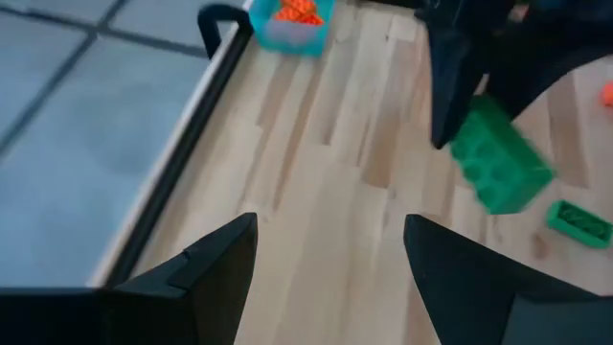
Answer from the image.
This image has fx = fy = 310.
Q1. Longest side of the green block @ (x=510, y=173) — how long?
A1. Around 5.6 cm

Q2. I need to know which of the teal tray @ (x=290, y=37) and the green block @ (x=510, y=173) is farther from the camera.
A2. The teal tray

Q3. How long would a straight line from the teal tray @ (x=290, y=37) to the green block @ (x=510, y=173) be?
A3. Around 42.4 cm

